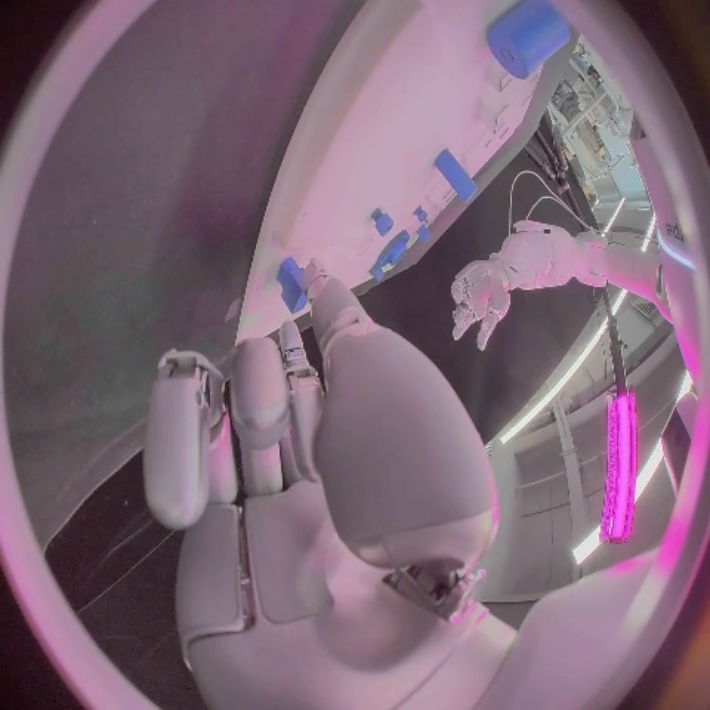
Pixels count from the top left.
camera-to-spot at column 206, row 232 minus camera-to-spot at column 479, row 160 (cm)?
-15.0 cm
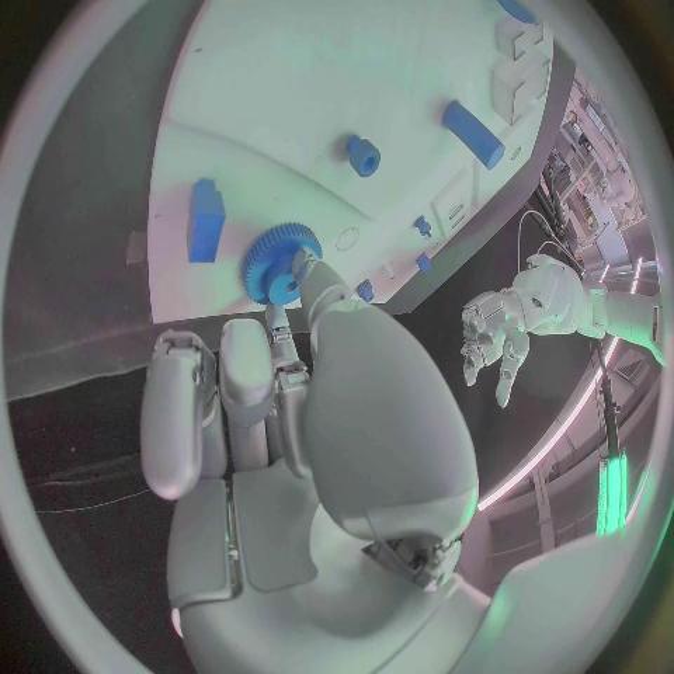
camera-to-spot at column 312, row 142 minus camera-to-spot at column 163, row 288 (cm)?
-2.5 cm
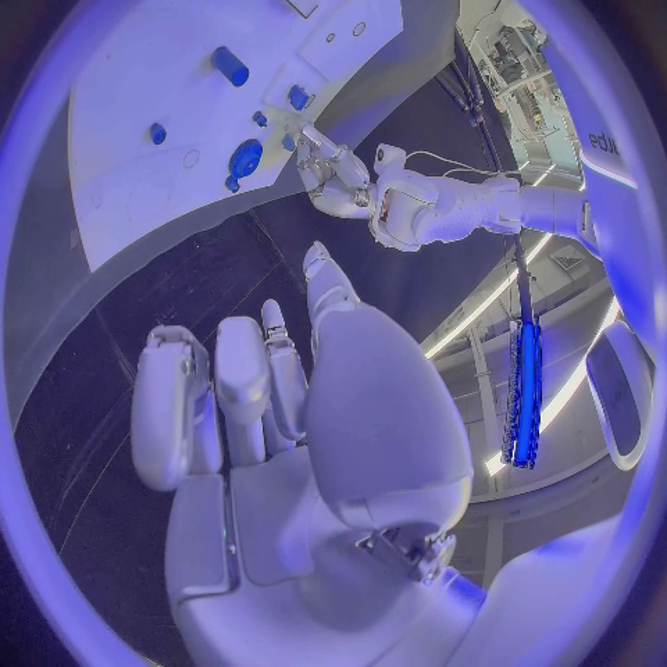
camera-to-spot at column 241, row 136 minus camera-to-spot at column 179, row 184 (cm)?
2.6 cm
